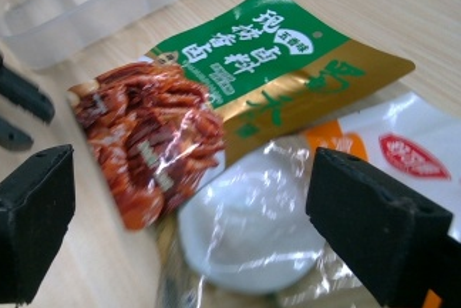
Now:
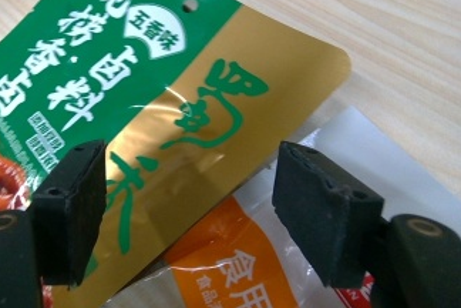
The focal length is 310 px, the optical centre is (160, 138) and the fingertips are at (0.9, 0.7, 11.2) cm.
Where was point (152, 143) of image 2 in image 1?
[289, 91]
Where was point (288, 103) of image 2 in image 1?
[377, 80]
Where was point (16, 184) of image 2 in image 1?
[201, 92]
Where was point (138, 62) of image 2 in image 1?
[282, 54]
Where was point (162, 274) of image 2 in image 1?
[300, 137]
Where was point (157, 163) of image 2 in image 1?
[293, 98]
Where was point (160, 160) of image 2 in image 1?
[295, 97]
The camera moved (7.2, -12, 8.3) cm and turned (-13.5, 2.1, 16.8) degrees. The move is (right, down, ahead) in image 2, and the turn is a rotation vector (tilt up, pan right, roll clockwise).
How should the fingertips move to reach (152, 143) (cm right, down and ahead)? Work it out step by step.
Match in image 1: (289, 91)
Lens distortion: small
With the camera's turn undone = (289, 91) rotated by (13.5, -2.1, -16.8) degrees = (254, -23)
Disparity in y = -23 - 143 = -166 px
Pixels from centre = -23 - 138 = -161 px
Depth = (focal length * move down - pixels from centre * move ahead) / disparity = (310 * (-12) - (-161) * 8.3) / (-166) = (-3720 - (-1336.3)) / (-166) = -2383.7 / (-166) = 14.4 cm
Right of the camera = (x - centre x) * depth / focal length = (152 - 160) * 14.4 / 310 = -0.4 cm
Down from the camera = (y - centre y) * depth / focal length = (143 - 138) * 14.4 / 310 = 0.2 cm
Offset = (right, down, depth) - fingertips = (-0.4, 0.2, 14.4) - (0.9, 0.7, 11.2) = (-1.3, -0.5, 3.2) cm
Would closing now pinch that exact spot? no
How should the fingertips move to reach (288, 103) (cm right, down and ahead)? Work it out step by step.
Match in image 1: (377, 80)
Lens distortion: small
With the camera's turn undone = (377, 80) rotated by (13.5, -2.1, -16.8) degrees = (343, -63)
Disparity in y = -63 - 103 = -166 px
Pixels from centre = -63 - 138 = -201 px
Depth = (focal length * move down - pixels from centre * move ahead) / disparity = (310 * (-12) - (-201) * 8.3) / (-166) = (-3720 - (-1668.3)) / (-166) = -2051.7 / (-166) = 12.4 cm
Right of the camera = (x - centre x) * depth / focal length = (288 - 160) * 12.4 / 310 = 5.1 cm
Down from the camera = (y - centre y) * depth / focal length = (103 - 138) * 12.4 / 310 = -1.4 cm
Offset = (right, down, depth) - fingertips = (5.1, -1.4, 12.4) - (0.9, 0.7, 11.2) = (4.2, -2.1, 1.2) cm
Would closing now pinch that exact spot? no
